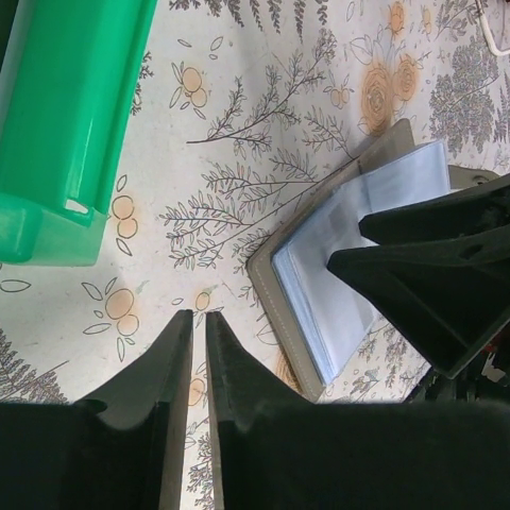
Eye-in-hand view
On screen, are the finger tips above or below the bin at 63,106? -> below
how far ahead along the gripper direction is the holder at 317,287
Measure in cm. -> approx. 7.1 centimetres
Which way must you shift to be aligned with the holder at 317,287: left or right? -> right
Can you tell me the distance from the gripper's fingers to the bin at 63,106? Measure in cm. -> approx. 7.5 centimetres
